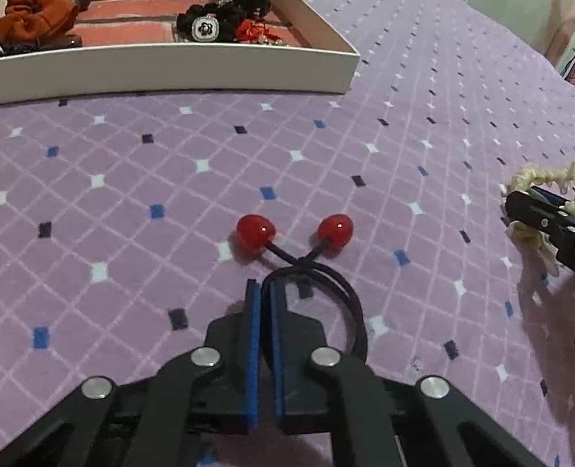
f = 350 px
How much farther away does the spot at (50,386) sit than the spot at (381,388)?
Answer:
about 2.5 cm
whats closer to the camera the spot at (55,48) or the spot at (154,390)
Answer:
the spot at (154,390)
What is the depth value of the spot at (199,309)?
Answer:
about 12.6 cm
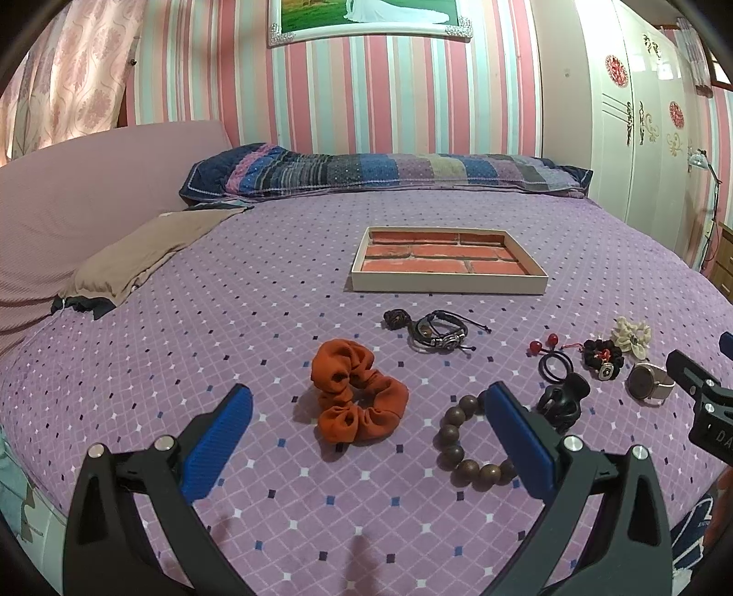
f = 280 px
How much farther away does the spot at (512,184) sit than the spot at (342,529)?
Answer:
about 100.2 cm
whats closer to the camera the spot at (429,163) or the spot at (410,456)
Answer:
the spot at (410,456)
What is the depth value of the spot at (542,412)?
Answer:
about 21.8 cm
